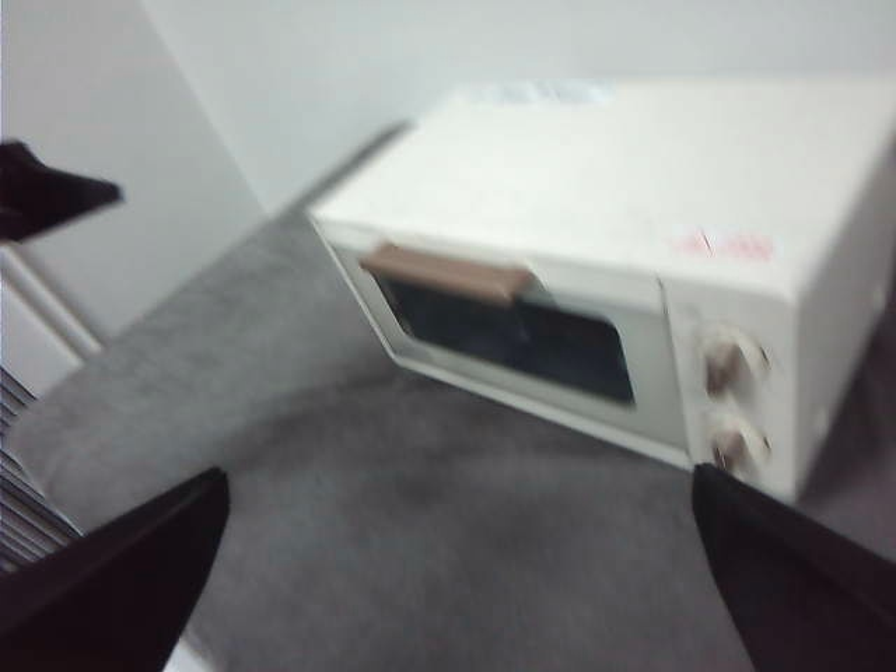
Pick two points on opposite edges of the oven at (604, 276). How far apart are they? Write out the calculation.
Real span ≈ 27.1 cm
Opposite edges: (600, 83), (608, 440)
Span in the image = sqrt((608 - 600)^2 + (440 - 83)^2) = 357 px
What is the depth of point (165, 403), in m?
0.722
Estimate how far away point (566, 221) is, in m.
0.370
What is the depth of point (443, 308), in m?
0.502
